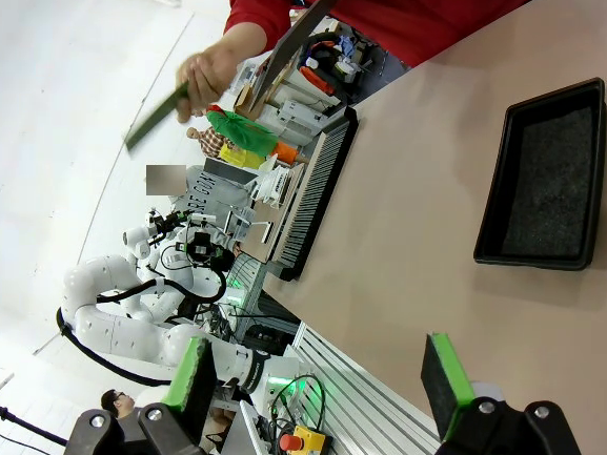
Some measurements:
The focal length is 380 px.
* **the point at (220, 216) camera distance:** 3.109 meters
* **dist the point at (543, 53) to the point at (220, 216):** 2.908 meters
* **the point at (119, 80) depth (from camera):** 4.760 meters
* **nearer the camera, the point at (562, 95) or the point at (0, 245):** the point at (562, 95)
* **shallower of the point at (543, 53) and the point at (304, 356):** the point at (543, 53)
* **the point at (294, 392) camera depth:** 0.989 meters
